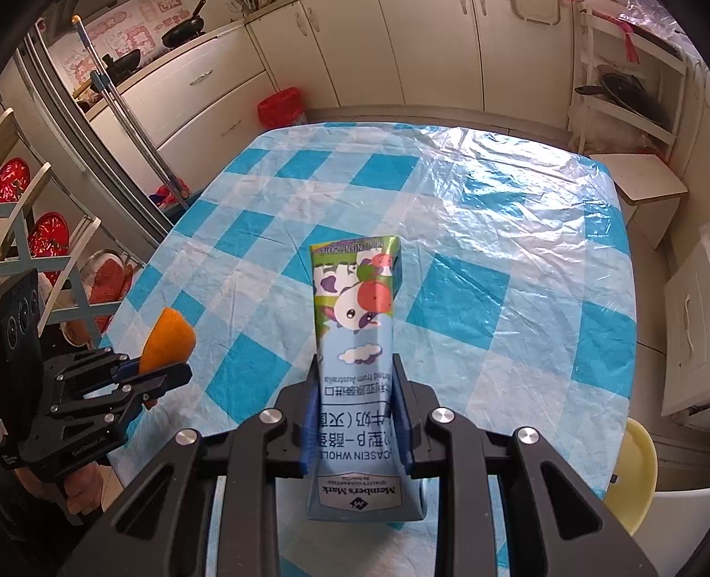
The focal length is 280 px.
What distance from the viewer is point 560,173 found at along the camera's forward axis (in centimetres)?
19.6

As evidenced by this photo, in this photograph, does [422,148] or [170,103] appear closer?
[422,148]

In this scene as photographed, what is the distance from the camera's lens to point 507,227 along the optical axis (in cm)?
18.3

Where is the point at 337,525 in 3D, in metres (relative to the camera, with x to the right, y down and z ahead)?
(-0.010, 0.127, 0.111)

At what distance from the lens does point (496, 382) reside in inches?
5.23

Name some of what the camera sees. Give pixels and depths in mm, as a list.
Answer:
- flattened blue milk carton (355,336): 99 mm

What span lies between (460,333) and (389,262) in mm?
72

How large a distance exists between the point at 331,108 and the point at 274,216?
1317mm

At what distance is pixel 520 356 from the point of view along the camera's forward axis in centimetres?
13.6

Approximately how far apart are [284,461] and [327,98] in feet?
5.04

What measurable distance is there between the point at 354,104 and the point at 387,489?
4.841 feet

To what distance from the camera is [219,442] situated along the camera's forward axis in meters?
0.07

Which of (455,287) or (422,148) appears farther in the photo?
(422,148)

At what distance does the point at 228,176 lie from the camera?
343mm

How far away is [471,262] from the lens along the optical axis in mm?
178

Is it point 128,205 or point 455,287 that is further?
point 128,205

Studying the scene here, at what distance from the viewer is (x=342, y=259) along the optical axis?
0.389 ft

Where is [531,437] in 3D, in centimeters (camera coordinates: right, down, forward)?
(5.1, 4.2, 6.1)
